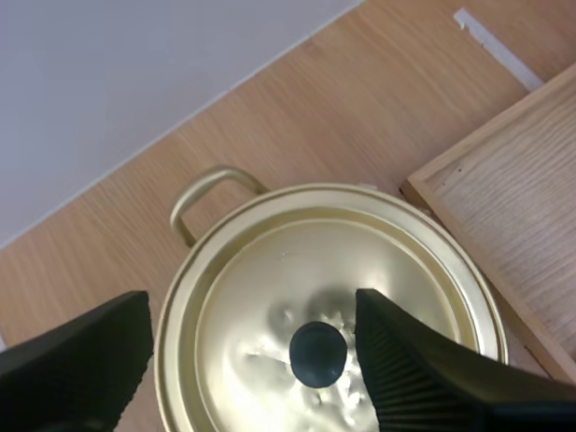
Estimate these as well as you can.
The scene depth at the lid seen at (267, 281) is 19 centimetres.
The scene depth at the surface at (485, 264) is 22 centimetres.
The scene depth at the surface at (18, 248) is 28 centimetres.
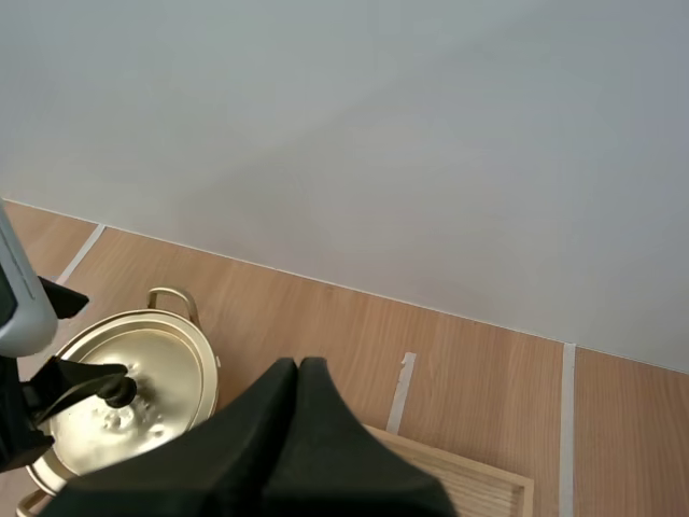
The scene depth at the pot seen at (163, 349) is 40 centimetres.
The scene depth at the surface at (54, 351) is 48 centimetres.
The scene depth at the surface at (267, 388) is 9 centimetres.
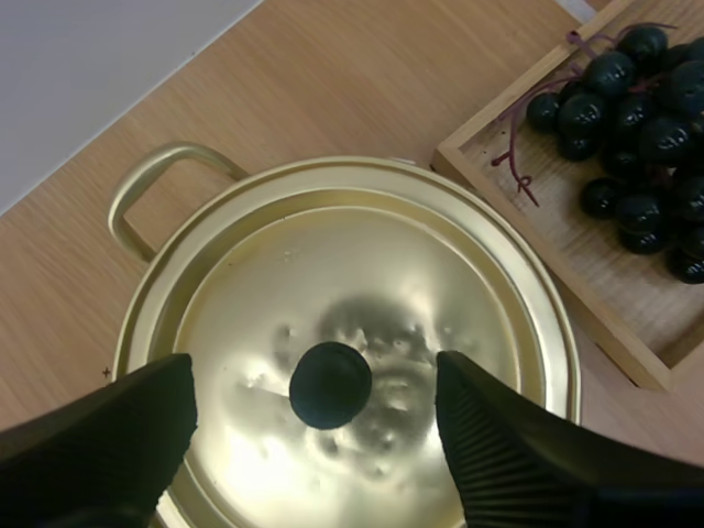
The scene depth at the surface at (140, 143) is 25 centimetres.
The scene depth at the lid knob seen at (330, 384) is 13 centimetres.
The scene depth at the surface at (119, 406) is 8 centimetres.
